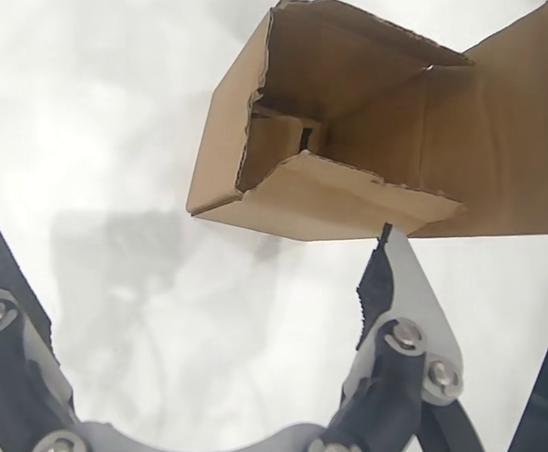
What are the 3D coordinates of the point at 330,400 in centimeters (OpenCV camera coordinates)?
(3.5, 10.9, 24.1)

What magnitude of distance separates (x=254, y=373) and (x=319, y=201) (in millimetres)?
124

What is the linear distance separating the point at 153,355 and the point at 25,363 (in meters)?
0.140

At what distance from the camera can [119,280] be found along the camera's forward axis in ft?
0.620

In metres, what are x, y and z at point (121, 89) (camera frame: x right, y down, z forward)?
(-0.086, -0.078, 0.194)

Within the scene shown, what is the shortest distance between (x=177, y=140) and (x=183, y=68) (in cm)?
4.5

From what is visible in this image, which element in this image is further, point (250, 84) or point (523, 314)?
point (523, 314)

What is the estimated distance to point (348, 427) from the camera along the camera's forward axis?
0.228 feet

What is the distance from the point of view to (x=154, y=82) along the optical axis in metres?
0.203

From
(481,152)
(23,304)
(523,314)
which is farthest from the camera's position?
(523,314)

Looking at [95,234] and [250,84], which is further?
[95,234]

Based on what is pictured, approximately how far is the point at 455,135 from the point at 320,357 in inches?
5.88

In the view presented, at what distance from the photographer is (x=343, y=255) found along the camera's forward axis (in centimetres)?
25.1

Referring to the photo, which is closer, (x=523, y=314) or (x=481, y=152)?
(x=481, y=152)

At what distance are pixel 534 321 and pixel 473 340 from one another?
6.9cm

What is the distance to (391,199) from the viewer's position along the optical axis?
0.463 feet

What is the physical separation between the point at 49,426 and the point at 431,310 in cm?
8.7

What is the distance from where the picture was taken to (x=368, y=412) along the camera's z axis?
0.071 m

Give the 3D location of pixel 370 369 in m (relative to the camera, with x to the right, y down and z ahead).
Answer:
(0.019, 0.029, 0.080)

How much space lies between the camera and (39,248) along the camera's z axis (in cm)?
17.2

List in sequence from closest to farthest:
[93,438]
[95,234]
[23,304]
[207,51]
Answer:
[93,438] → [23,304] → [95,234] → [207,51]

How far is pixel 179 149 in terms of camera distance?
0.680 feet

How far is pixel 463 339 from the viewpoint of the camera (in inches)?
11.50
